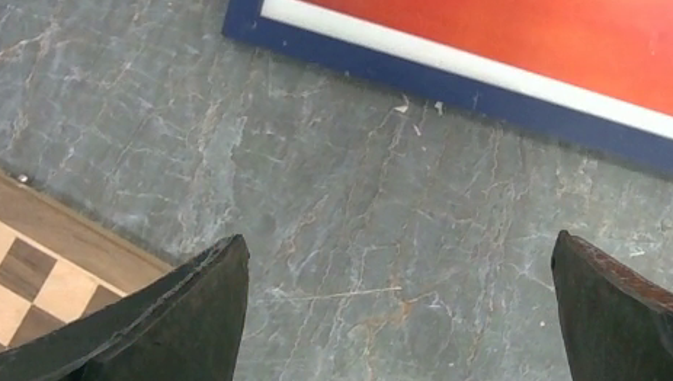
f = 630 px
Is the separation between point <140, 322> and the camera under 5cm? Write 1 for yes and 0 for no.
0
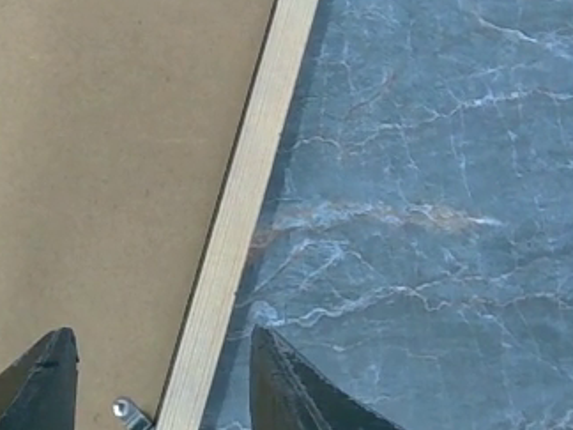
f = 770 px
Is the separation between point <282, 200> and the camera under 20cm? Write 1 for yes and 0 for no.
0
